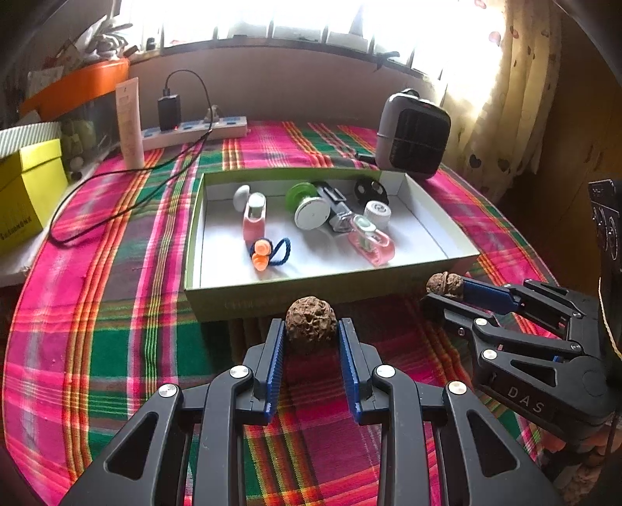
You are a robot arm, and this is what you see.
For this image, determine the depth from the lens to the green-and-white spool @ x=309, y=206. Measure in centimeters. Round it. 20 cm
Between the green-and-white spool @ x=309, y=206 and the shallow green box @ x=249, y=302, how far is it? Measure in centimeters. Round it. 10 cm
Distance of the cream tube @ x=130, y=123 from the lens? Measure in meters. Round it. 0.22 m
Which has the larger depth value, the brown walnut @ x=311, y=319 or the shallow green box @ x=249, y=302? the shallow green box
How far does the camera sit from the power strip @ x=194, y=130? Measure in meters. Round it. 0.34 m
